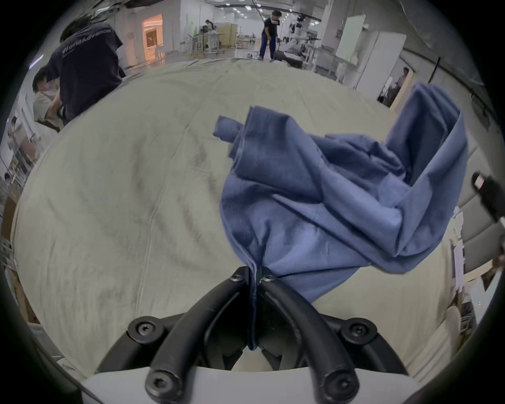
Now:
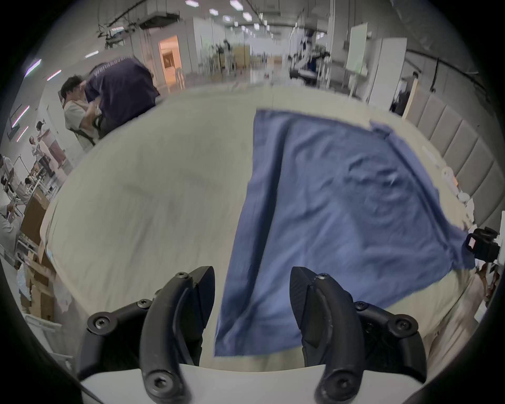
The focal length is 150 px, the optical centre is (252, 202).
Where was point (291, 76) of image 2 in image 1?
[275, 58]
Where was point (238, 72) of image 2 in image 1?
[221, 51]
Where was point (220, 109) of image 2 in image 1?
[154, 90]
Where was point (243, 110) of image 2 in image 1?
[177, 88]
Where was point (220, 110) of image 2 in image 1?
[154, 91]
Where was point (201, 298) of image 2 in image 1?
on the gripper
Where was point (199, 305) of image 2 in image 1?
on the gripper
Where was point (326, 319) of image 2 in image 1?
on the gripper
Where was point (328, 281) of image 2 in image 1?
on the gripper
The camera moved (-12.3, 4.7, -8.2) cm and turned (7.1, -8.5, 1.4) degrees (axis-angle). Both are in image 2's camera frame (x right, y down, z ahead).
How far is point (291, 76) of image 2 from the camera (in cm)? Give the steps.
Match in image 1: (275, 58)
Lens distortion: too large to triangulate
Depth ≈ 275.2 cm
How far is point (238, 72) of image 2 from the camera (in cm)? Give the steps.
Match in image 1: (221, 51)
Lens distortion: too large to triangulate
Depth ≈ 389.2 cm
